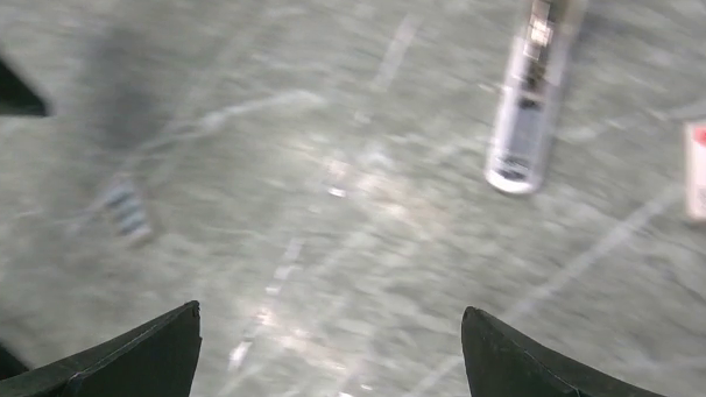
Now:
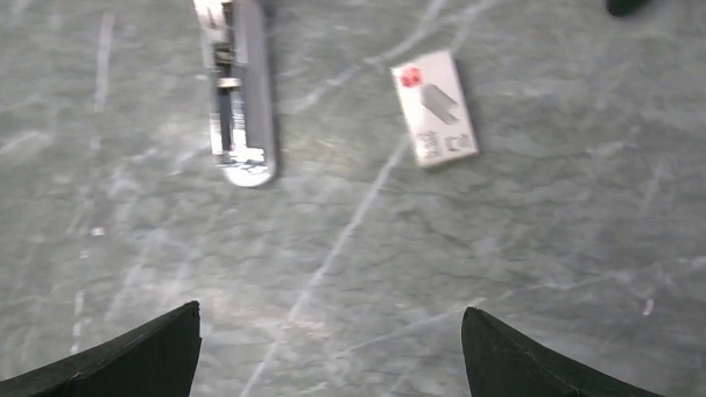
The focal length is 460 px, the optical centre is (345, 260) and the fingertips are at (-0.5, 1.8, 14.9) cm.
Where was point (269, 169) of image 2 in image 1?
[531, 182]
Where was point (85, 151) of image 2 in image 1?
[350, 121]
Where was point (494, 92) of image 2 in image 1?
out of view
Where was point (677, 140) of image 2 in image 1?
out of view
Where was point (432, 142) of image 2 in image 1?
out of view
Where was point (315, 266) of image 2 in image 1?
[542, 280]
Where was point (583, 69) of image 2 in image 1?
out of view
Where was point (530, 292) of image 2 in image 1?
out of view
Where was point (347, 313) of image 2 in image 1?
[561, 333]
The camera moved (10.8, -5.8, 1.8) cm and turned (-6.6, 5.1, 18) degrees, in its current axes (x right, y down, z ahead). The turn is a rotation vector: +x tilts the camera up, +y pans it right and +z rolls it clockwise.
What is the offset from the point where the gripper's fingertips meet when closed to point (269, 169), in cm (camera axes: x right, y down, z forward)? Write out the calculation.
Match in image 1: (531, 182)
Lens distortion: small
Without the rotation = (531, 182) rotated by (6.6, -5.1, -18) degrees = (450, 82)
Parallax in x = 450 - 269 = 181 px
Pixels from centre = 450 - 345 = 105 px
Depth = (focal length × move right - pixels from centre × move ahead) / parallax = (460 × 10.8 - 105 × 1.8) / 181 = (4968 - 189) / 181 = 4779 / 181 = 26.4 cm
Right of the camera = (x - centre x) × depth / focal length = (269 - 345) × 26.4 / 460 = -4.4 cm
Down from the camera = (y - centre y) × depth / focal length = (169 - 260) × 26.4 / 460 = -5.2 cm
Offset = (right, down, depth) - fingertips = (-4.4, -5.2, 26.4) - (-0.5, 1.8, 14.9) = (-3.9, -7.0, 11.5) cm
Between the fingers? no
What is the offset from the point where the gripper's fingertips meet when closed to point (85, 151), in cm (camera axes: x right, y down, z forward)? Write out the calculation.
Match in image 1: (350, 121)
Lens distortion: small
Without the rotation = (350, 121) rotated by (6.6, -5.1, -18) degrees = (255, 73)
Parallax in x = 255 - 85 = 170 px
Pixels from centre = 255 - 345 = -90 px
Depth = (focal length × move right - pixels from centre × move ahead) / parallax = (460 × 10.8 - (-90) × 1.8) / 170 = (4968 - (-162)) / 170 = 5130 / 170 = 30.2 cm
Right of the camera = (x - centre x) × depth / focal length = (85 - 345) × 30.2 / 460 = -17.1 cm
Down from the camera = (y - centre y) × depth / focal length = (151 - 260) × 30.2 / 460 = -7.2 cm
Offset = (right, down, depth) - fingertips = (-17.1, -7.2, 30.2) - (-0.5, 1.8, 14.9) = (-16.6, -9.0, 15.3) cm
Between the fingers? no
